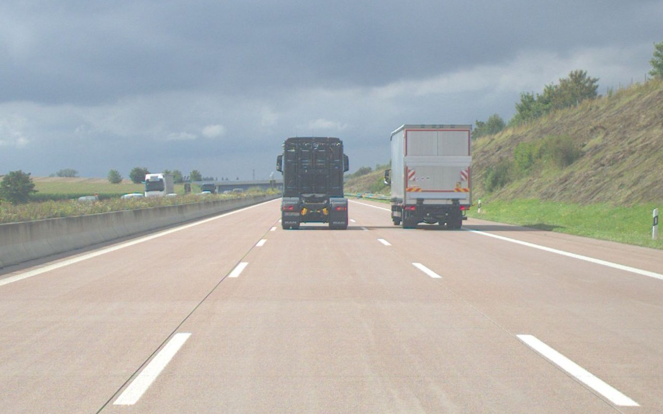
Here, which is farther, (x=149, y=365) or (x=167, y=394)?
(x=149, y=365)

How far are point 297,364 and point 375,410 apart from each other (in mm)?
3325

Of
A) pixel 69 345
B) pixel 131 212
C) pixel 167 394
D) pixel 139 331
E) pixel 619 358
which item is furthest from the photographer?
pixel 131 212

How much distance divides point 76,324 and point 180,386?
19.8ft

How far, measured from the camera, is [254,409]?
12296mm

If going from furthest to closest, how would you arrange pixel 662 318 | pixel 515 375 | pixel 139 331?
pixel 662 318, pixel 139 331, pixel 515 375

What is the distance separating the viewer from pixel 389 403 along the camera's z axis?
497 inches

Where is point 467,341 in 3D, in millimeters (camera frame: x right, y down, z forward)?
(1332, 1314, 17537)

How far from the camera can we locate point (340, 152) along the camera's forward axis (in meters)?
70.3

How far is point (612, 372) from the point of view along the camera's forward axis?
1481 cm

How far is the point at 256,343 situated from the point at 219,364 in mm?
2024

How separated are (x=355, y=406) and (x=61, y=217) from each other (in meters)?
29.8

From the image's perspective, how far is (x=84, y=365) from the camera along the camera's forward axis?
15.1 m

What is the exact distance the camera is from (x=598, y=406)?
40.8 ft

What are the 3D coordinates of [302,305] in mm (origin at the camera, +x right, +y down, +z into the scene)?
(-370, 1254, 22822)

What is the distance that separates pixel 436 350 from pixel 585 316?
4676 mm

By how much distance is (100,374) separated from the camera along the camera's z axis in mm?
14497

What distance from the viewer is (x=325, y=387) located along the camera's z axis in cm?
1361

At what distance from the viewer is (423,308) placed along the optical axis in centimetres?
2226

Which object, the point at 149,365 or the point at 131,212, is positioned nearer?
the point at 149,365

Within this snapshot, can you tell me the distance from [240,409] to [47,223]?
27722mm

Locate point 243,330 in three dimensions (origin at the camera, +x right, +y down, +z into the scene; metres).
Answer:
(-0.93, 1.29, 18.77)

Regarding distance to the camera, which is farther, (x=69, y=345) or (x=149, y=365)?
(x=69, y=345)
